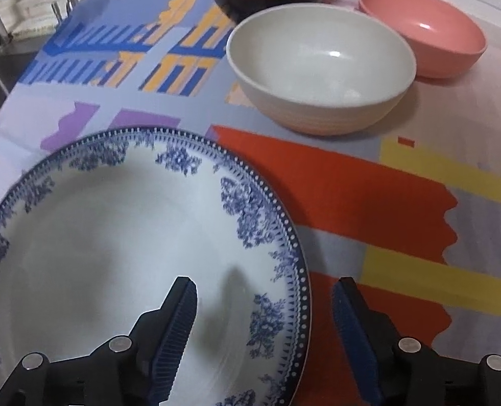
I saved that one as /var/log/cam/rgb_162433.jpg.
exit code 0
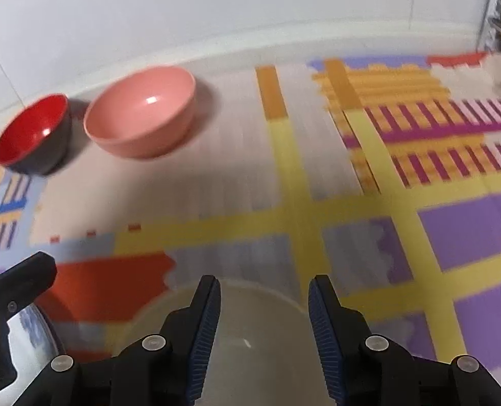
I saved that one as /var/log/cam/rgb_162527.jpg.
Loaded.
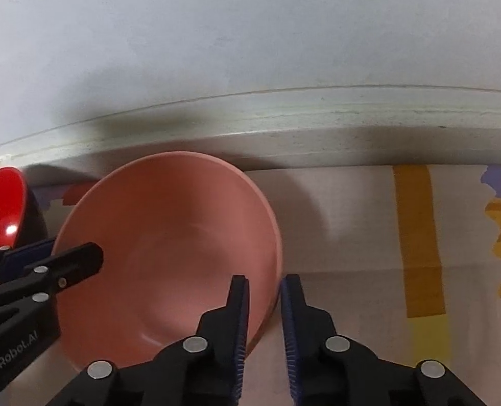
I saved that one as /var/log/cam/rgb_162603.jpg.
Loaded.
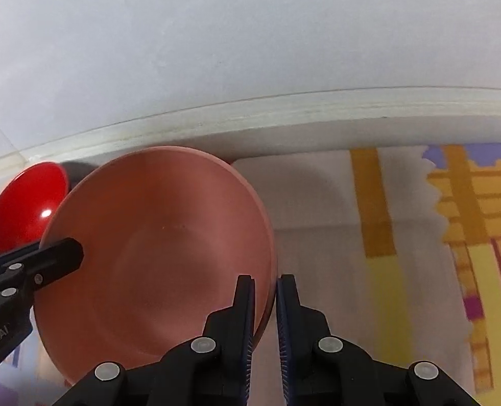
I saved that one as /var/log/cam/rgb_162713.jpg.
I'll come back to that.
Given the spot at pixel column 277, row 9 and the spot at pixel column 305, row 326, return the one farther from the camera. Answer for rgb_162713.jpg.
spot at pixel column 277, row 9
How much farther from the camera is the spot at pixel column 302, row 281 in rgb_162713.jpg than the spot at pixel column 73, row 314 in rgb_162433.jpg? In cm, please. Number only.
5.8
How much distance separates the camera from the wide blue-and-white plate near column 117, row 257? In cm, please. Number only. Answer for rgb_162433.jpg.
17.7
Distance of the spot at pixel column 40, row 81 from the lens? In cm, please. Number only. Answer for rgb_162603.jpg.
16.7
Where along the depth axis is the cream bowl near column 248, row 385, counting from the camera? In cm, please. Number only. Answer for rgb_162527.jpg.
18.6
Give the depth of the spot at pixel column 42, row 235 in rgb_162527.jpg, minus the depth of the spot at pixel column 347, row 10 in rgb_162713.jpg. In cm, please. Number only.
11.0
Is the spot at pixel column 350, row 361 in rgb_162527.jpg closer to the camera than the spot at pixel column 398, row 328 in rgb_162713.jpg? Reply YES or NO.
YES
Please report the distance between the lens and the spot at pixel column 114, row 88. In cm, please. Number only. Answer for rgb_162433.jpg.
26.3
